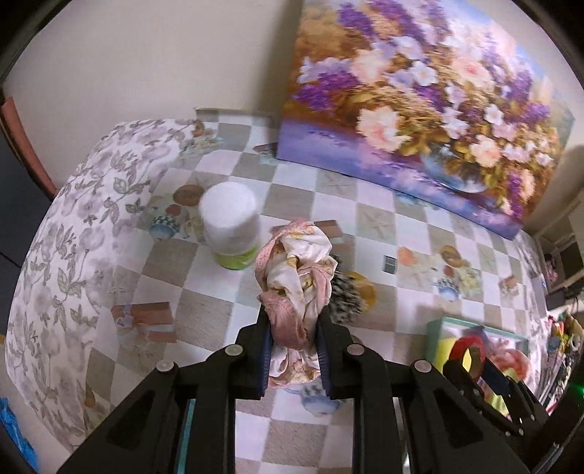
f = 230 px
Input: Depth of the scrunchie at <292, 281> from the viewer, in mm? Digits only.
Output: 111
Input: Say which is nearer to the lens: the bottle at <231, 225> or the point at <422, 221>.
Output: bottle at <231, 225>
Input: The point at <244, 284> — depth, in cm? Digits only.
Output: 25.7
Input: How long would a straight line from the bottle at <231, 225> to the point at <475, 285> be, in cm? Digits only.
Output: 39.3
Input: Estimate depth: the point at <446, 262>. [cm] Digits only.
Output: 30.1
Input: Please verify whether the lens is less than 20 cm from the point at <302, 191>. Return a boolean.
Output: False
